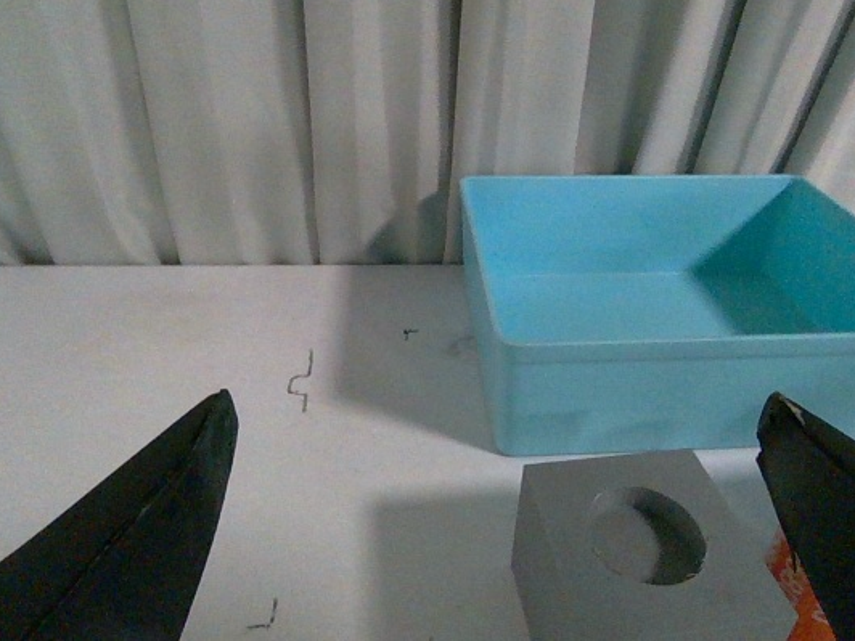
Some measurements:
Which way is the round-recess cube at (643,571) from the fingertips, left or right, and how far? In millimetres, please. Roughly is fine. Answer in JSON. Count right as positive.
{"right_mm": 88}

How far forward along the approach axis does the round-recess cube at (643,571) sit relative to the gripper's fingertips? In millimetres, please. Roughly is fine. Answer in JSON.
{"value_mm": 99}

What vertical correction in the tool frame aligns the tool tip with the round-recess cube at (643,571)? In millimetres, please. Roughly is fine. Answer in JSON. Use signs: + is up.
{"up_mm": -189}

